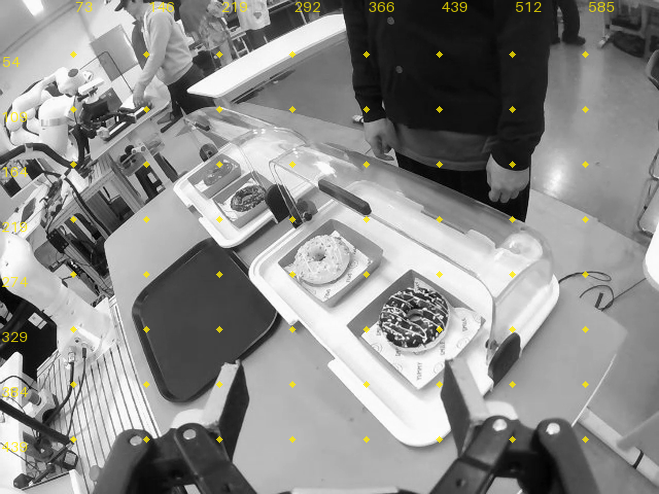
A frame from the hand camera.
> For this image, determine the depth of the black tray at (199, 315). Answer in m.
0.67 m
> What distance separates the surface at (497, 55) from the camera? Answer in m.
0.54 m
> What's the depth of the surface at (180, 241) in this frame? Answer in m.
0.85 m
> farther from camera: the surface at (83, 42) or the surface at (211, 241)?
the surface at (83, 42)
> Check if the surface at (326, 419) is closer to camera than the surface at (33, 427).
yes
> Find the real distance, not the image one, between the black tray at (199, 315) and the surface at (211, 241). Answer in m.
0.20 m
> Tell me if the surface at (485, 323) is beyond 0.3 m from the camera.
yes
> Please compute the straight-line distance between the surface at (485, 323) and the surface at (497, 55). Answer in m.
0.46 m
